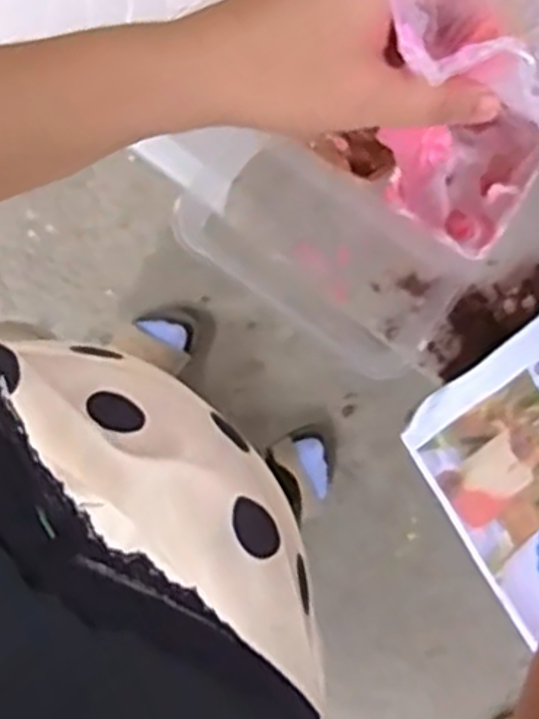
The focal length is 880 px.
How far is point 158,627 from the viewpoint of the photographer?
0.887ft

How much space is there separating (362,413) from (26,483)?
3.433ft

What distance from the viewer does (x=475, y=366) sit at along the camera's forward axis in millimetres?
556

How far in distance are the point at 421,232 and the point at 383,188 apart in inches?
1.43

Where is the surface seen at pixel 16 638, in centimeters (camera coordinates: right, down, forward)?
(-6.5, 6.8, 24.4)

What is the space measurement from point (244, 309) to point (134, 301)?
0.532 feet

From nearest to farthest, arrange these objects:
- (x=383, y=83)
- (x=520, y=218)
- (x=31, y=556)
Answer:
(x=31, y=556), (x=383, y=83), (x=520, y=218)

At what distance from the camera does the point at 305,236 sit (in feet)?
1.921

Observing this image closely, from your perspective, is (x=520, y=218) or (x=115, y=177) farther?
(x=115, y=177)

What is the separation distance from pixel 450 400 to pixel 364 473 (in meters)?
0.757

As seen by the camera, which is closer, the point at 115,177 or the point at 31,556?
the point at 31,556

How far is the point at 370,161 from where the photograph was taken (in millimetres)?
579

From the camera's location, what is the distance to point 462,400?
55.6cm

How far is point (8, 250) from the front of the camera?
132.4 cm

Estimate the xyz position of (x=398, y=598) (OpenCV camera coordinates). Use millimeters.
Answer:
(173, 307, 1273)

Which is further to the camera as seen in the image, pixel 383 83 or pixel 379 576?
pixel 379 576

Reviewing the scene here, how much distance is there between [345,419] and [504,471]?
28.94 inches

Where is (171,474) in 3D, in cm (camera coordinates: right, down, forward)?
(-3.8, 4.2, 35.7)

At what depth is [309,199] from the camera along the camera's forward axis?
56.9 centimetres

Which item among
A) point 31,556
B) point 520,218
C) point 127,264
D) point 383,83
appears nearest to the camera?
point 31,556

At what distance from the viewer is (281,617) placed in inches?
14.29

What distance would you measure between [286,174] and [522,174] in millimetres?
154

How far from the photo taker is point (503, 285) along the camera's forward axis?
0.577 meters
